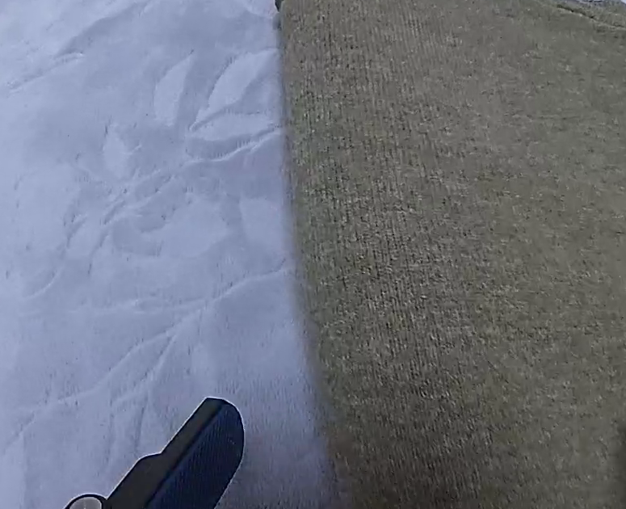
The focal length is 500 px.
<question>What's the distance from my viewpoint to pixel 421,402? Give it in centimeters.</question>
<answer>10.7 cm.</answer>
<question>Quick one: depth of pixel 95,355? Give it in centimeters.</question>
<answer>15.7 cm.</answer>
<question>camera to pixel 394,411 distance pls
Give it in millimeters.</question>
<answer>107 mm.</answer>
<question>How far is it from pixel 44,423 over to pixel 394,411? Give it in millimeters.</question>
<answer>122 mm.</answer>
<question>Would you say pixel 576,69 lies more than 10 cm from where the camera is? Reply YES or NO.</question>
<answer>YES.</answer>
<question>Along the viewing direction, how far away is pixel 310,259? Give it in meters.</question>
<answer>0.128 m.</answer>
